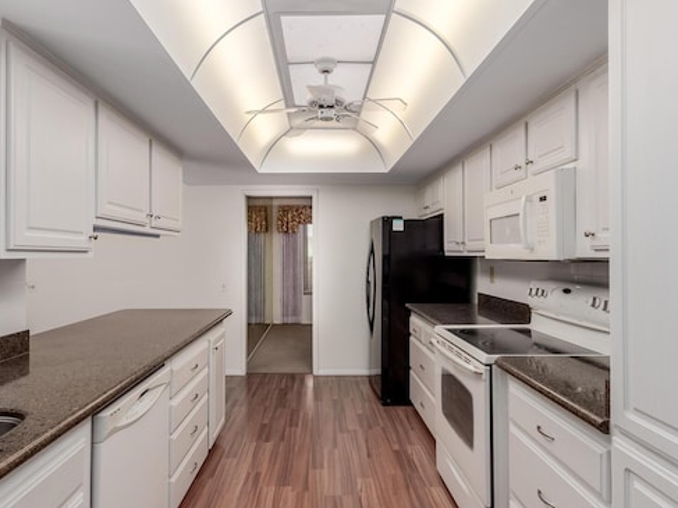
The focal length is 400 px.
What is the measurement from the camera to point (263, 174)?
3.84 m

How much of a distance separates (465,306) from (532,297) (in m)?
0.96

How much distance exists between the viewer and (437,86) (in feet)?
7.52

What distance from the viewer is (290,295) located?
7.81 metres

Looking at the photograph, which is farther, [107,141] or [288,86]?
[288,86]

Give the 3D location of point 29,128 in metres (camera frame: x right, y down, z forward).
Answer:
(-1.11, -0.45, 1.36)

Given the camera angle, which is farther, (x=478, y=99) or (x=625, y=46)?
(x=478, y=99)

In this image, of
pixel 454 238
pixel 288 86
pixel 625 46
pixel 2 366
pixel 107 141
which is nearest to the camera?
pixel 625 46

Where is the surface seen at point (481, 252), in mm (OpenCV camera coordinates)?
(977, -11, 2847)

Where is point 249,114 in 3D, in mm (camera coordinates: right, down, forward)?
(-656, -1015, 2863)

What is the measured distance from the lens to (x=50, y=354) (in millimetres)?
1717

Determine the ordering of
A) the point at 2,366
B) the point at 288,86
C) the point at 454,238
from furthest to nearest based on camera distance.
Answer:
the point at 454,238, the point at 288,86, the point at 2,366

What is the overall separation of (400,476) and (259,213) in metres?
5.92

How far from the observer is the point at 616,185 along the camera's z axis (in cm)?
111

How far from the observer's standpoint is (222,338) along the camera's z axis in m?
2.86

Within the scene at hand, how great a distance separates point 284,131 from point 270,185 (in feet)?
2.46

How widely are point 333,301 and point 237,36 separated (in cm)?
289

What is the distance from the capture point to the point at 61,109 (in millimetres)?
1544

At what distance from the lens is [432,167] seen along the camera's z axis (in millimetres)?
3632

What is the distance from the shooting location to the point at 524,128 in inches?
87.9

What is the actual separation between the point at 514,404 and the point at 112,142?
222 centimetres

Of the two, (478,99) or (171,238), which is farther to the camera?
(171,238)

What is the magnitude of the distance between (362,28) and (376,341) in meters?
2.80
